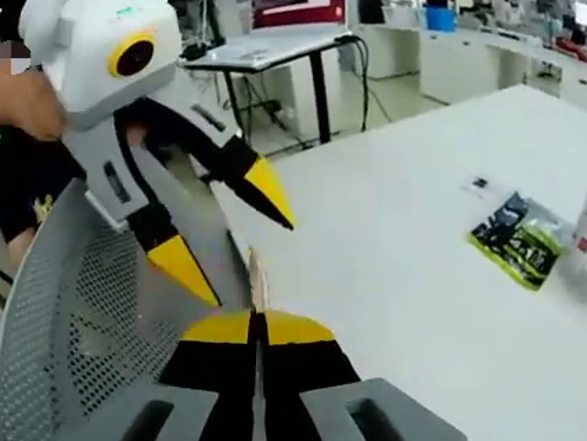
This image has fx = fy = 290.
Estimate depth: the spot at pixel (316, 194). [inches] Roughly is fine.
Answer:
The depth is 16 inches.
How much distance separates the camera from the spot at pixel (107, 118) in inches? Roughly is fine.
Answer:
About 5 inches.
Estimate depth: the spot at pixel (229, 129). [inches] Roughly is fine.
Answer:
Maybe 7 inches.
how far is the spot at pixel (201, 67) from the spot at pixel (107, 118) in real life
[inches] Roughly is fine.
Answer:
Estimated: 19 inches.
Please report the distance between the lens and the spot at pixel (334, 156). [inches] Roughly is fine.
Answer:
19 inches, roughly.
Depth to the spot at pixel (220, 241), please. [inches] Roughly is fine.
Answer:
14 inches, roughly.
Depth reading at the spot at pixel (201, 67) in inches? Roughly is fine.
Answer:
It's 20 inches away.
